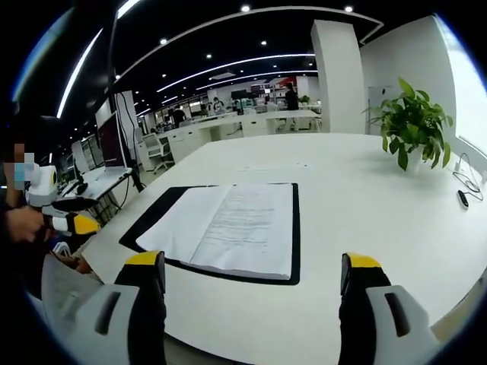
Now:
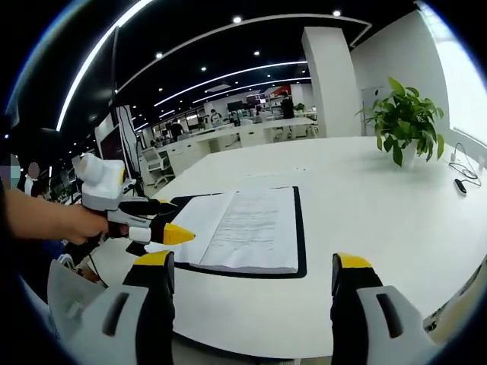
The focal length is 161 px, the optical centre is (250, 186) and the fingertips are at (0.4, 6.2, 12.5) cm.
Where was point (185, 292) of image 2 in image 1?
[175, 291]
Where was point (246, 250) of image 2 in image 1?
[237, 251]
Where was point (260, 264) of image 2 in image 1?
[252, 267]
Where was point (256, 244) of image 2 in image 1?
[249, 245]
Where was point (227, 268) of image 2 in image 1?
[218, 270]
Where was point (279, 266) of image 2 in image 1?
[271, 271]
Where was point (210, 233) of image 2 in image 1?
[202, 230]
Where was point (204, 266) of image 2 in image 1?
[194, 265]
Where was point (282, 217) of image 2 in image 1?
[278, 217]
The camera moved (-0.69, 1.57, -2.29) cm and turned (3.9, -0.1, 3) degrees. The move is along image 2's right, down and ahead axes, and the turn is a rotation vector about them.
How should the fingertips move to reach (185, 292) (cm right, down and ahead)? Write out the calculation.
Same point in image 1: (175, 291)
Lens distortion: too large to triangulate
Estimated depth ~ 23.0 cm
Right of the camera ~ -11.8 cm
Down from the camera ~ 19.4 cm
Offset = (right, down, depth) - fingertips = (-11.8, 19.4, 23.0) - (0.4, 6.2, 12.5) = (-12.2, 13.2, 10.5) cm
Is that point where the fingertips would close? no
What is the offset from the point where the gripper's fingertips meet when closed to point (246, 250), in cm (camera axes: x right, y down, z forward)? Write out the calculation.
Same point in image 1: (237, 251)
Lens distortion: small
With the camera's turn undone = (237, 251) rotated by (-3.9, 0.1, -3) degrees = (241, 265)
Shift in y = 265 - 250 = 15 px
Pixels from centre = 265 - 186 = 79 px
Depth = (focal length * move down - pixels from centre * move ahead) / shift = (161 * 1.57 - 79 * (-2.29)) / 15 = (252.77 - (-180.91)) / 15 = 433.68 / 15 = 28.9 cm
Right of the camera ~ -0.7 cm
Down from the camera ~ 12.2 cm
Offset = (right, down, depth) - fingertips = (-0.7, 12.2, 28.9) - (0.4, 6.2, 12.5) = (-1.1, 6.0, 16.4) cm
Is that point where the fingertips would close? no
